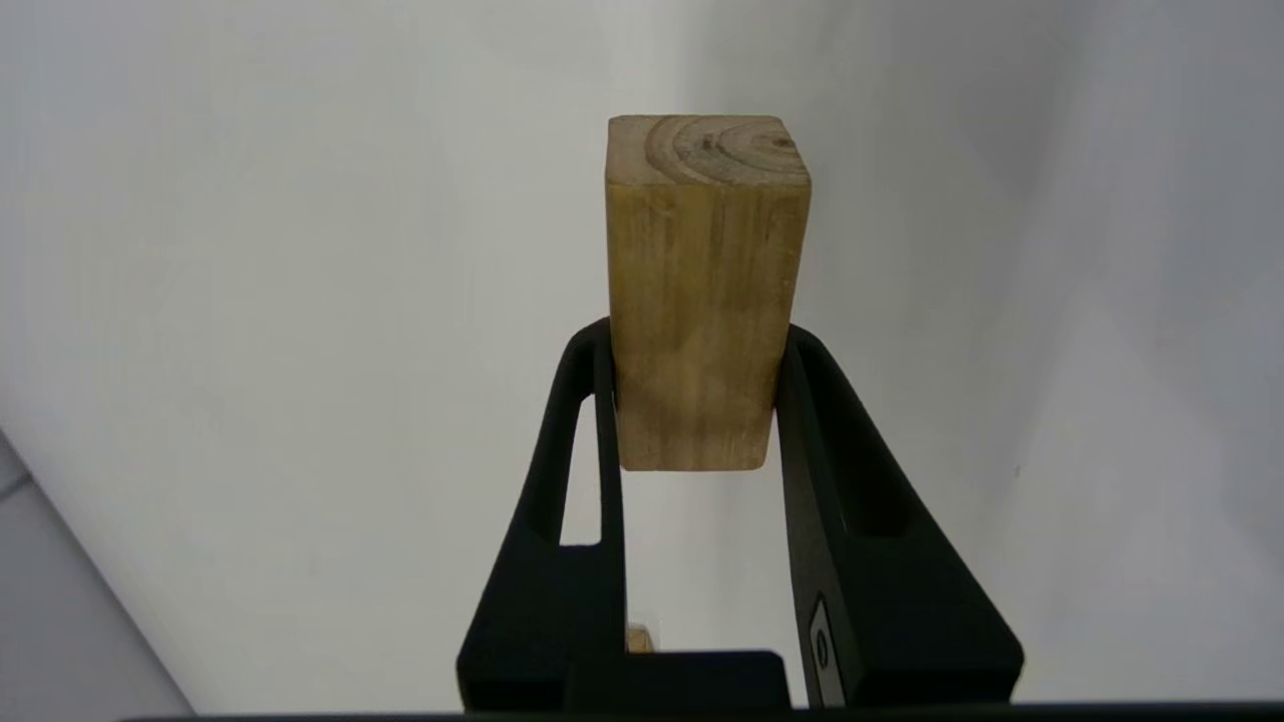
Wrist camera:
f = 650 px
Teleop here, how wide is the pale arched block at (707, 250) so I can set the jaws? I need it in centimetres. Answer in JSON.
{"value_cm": 3}
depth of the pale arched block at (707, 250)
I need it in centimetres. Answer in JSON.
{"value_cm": 10}
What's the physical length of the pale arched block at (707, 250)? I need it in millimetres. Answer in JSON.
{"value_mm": 65}
